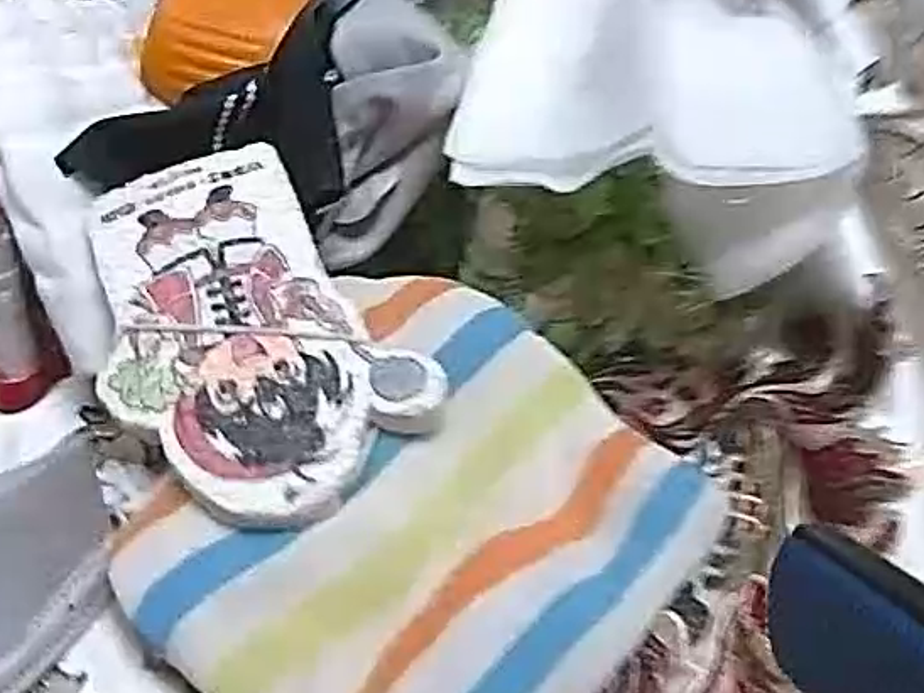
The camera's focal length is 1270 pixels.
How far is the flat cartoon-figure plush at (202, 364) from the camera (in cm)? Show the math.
True size ≈ 6.0 cm
Edge pixels: (125, 424), (326, 270)
Size in the image = sqrt((326 - 125)^2 + (424 - 270)^2) = 253 px
Distance = focal length * true size / size in the image = 1270 * 6.0 / 253 = 30.1 cm
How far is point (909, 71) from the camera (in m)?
0.453
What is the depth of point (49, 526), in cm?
29.2
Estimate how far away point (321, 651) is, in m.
0.269
